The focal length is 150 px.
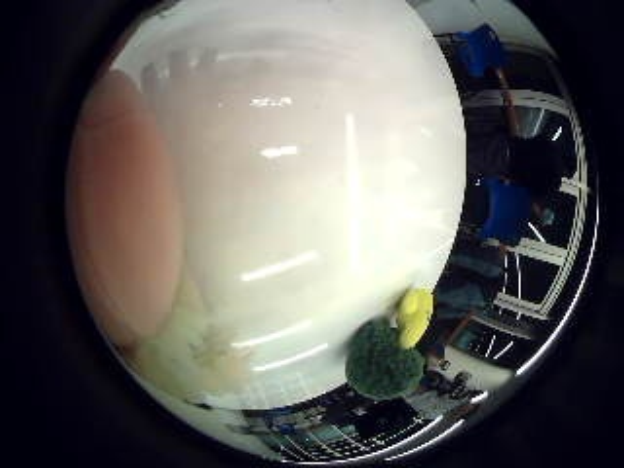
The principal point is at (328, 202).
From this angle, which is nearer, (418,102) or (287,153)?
(287,153)

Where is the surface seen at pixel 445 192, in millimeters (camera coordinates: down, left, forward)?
(-9, -165, 175)

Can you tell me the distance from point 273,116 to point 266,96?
0.011m

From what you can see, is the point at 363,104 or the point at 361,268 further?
the point at 361,268

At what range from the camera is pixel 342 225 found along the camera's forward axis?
93mm

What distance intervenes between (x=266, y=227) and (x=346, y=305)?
0.337 feet

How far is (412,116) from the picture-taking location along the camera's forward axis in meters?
0.112

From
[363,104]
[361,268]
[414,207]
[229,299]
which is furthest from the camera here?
[414,207]

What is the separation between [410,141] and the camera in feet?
0.377

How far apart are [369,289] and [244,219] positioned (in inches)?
4.94

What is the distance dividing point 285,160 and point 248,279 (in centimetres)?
6.9

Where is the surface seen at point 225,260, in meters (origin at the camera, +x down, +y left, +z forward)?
(0.032, 0.055, 0.061)

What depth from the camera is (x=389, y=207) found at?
113mm

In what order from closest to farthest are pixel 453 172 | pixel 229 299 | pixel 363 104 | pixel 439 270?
pixel 229 299 < pixel 363 104 < pixel 453 172 < pixel 439 270

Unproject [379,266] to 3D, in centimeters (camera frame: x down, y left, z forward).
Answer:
(6.2, -4.4, 12.2)

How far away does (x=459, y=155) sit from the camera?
196mm

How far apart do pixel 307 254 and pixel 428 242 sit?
17.2 cm

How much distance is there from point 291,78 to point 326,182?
61mm

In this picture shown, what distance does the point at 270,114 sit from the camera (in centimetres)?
6.1

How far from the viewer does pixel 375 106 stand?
91 millimetres

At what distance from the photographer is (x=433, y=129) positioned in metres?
0.136

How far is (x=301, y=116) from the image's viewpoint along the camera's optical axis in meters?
0.069

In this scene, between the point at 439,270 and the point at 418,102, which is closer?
the point at 418,102
